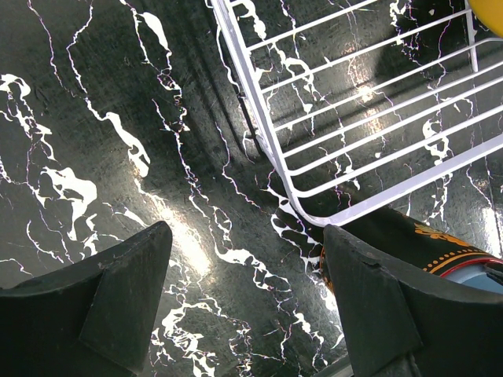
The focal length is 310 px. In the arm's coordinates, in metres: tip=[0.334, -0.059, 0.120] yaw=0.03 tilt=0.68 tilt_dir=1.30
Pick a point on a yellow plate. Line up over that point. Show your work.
Yellow plate: pixel (488, 16)
Spot straight below the gripper: (218, 185)
Gap right in the image ~ 0.176 m
Gap up in the image ~ 0.125 m
Image right, in the arm's axes = (cos(yaw), sin(yaw)) = (cos(0.03), sin(0.03)) = (1.000, 0.030)
Image up, in the arm's axes = (-sin(yaw), cos(yaw)) = (-0.030, 1.000)
Move = gap right * image right + gap up * image up = 0.176 * (1.000, 0.030) + 0.125 * (-0.030, 1.000) = (0.172, 0.130) m
Target = tip + move = (0.334, -0.059) + (0.172, 0.130) = (0.506, 0.071) m
Length of the move = sqrt(0.172**2 + 0.130**2) = 0.216 m
Already lined up (within 0.02 m)? 0.216 >= 0.02, so no
